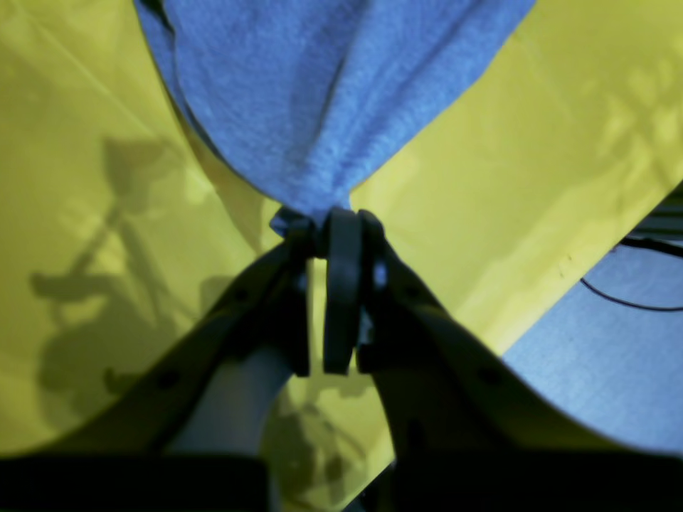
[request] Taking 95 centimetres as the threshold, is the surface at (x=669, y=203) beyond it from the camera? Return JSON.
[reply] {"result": false}
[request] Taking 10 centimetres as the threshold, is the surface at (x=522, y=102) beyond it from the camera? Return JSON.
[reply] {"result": true}
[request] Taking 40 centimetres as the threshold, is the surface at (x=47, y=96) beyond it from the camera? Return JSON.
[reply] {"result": false}
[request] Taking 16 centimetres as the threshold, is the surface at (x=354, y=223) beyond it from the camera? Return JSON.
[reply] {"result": false}
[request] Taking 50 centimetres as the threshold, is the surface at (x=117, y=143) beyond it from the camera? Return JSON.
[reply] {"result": false}
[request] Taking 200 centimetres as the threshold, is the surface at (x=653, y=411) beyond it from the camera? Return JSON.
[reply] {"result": false}
